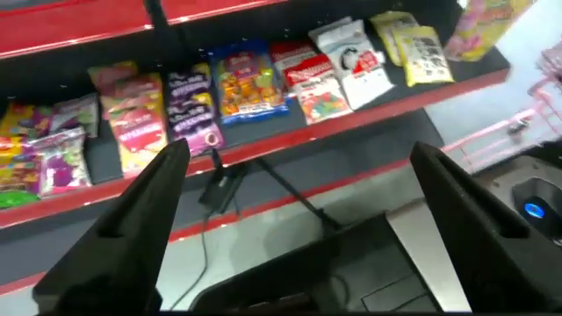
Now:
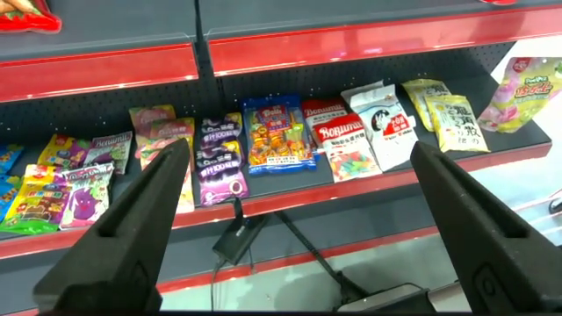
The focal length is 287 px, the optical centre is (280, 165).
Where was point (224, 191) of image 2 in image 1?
[200, 144]
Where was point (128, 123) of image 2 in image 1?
[89, 84]
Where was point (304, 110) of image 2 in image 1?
[272, 54]
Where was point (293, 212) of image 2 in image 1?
[272, 158]
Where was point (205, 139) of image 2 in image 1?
[174, 93]
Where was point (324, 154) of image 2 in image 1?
[295, 97]
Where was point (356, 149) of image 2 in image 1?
[327, 90]
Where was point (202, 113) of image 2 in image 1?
[167, 67]
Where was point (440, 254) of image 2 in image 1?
[411, 183]
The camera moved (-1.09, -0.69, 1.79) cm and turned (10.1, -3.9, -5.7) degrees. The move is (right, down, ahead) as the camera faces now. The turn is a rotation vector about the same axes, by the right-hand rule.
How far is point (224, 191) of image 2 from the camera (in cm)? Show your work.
In image 1: (200, 144)
Lens distortion: small
Without the rotation = (200, 144) rotated by (-10.1, 3.9, 5.7) degrees = (221, 188)
Disparity in x = 221 − 224 = -3 px, too small to triangulate
Depth by eye ≈ 65.8 cm
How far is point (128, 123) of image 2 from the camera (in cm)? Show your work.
In image 1: (89, 84)
Lens distortion: small
Without the rotation = (89, 84) rotated by (-10.1, 3.9, 5.7) degrees = (128, 123)
Disparity in x = 128 − 128 = 0 px, too small to triangulate
Depth by eye ≈ 79.7 cm
